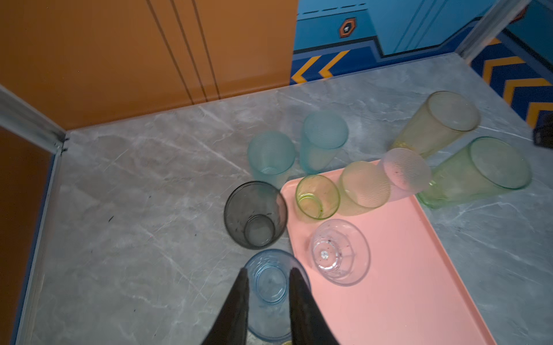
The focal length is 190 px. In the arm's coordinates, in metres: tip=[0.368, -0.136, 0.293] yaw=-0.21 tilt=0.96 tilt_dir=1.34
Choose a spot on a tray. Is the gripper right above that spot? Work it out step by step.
Tray: at (409, 304)
Going straight down, the gripper lands at: (267, 278)
Offset right in the image ≈ 0.242 m
Offset up in the image ≈ -0.036 m
Image right, in the arm's axes = (cos(yaw), sin(yaw)) = (cos(-0.21), sin(-0.21)) = (0.978, -0.208)
Image up, in the arm's axes = (-sin(yaw), cos(yaw)) = (0.208, 0.978)
Move = offset right * image right + offset up * image up = 0.242 * (0.978, -0.208) + (-0.036) * (0.208, 0.978) = (0.229, -0.086) m
New position = tip + move = (0.368, -0.136) + (0.229, -0.086) = (0.597, -0.222) m
Distance to move = sqrt(0.229^2 + (-0.086)^2) = 0.245 m
Lined up (within 0.02 m)? 0.245 >= 0.02, so no
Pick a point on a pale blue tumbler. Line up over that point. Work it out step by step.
Pale blue tumbler: at (325, 132)
Going straight down, the gripper lands at: (267, 278)
Offset right in the image ≈ 0.099 m
Offset up in the image ≈ 0.209 m
Image right, in the arm's axes = (cos(yaw), sin(yaw)) = (cos(-0.21), sin(-0.21)) = (0.978, -0.208)
Image up, in the arm's axes = (-sin(yaw), cos(yaw)) = (0.208, 0.978)
Move = offset right * image right + offset up * image up = 0.099 * (0.978, -0.208) + 0.209 * (0.208, 0.978) = (0.140, 0.184) m
New position = tip + move = (0.368, -0.136) + (0.140, 0.184) = (0.508, 0.048) m
Distance to move = sqrt(0.140^2 + 0.184^2) = 0.231 m
Lined up before the move (within 0.02 m)? 0.231 >= 0.02, so no
